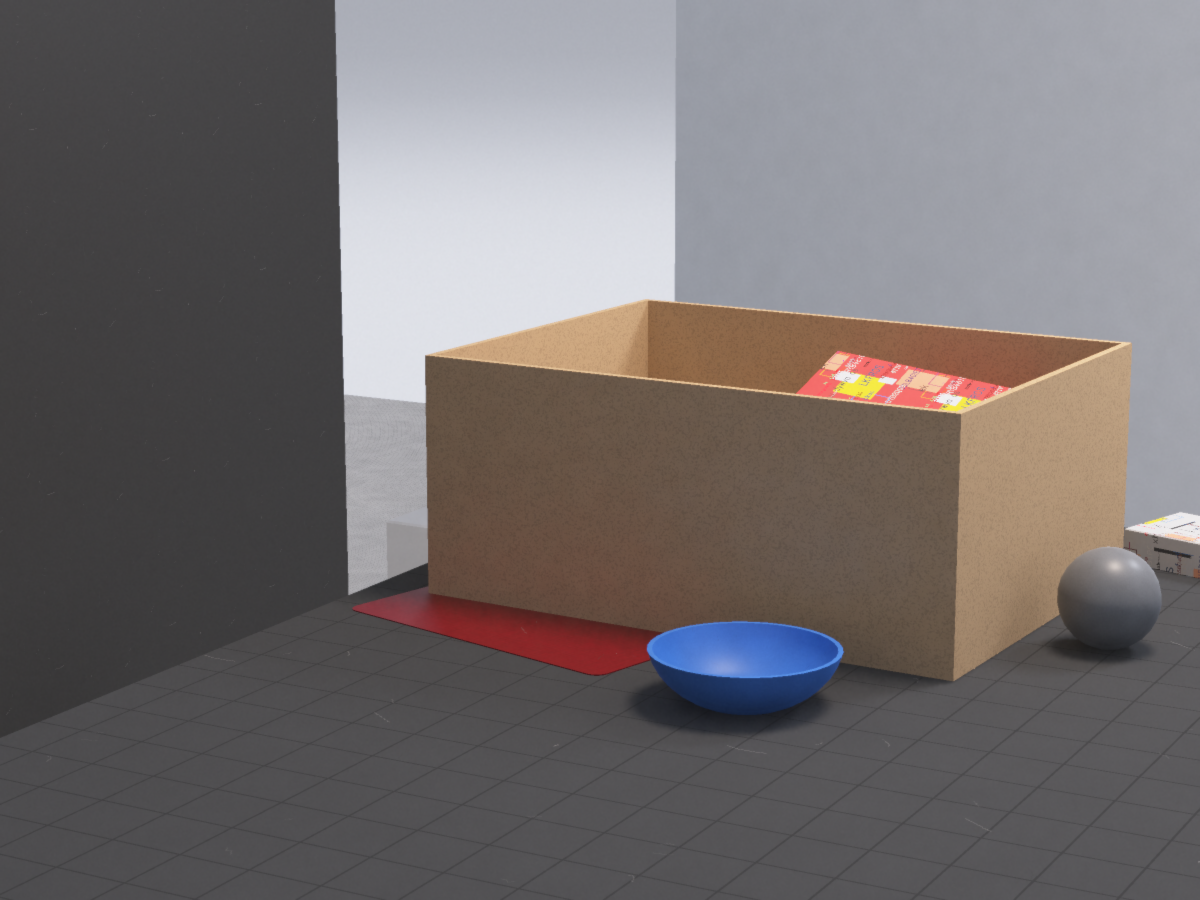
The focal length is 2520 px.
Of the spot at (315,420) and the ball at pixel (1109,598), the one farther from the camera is the spot at (315,420).
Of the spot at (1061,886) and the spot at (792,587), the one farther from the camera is the spot at (792,587).
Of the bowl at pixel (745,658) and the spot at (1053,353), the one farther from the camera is the spot at (1053,353).
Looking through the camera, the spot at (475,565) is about 175cm away.
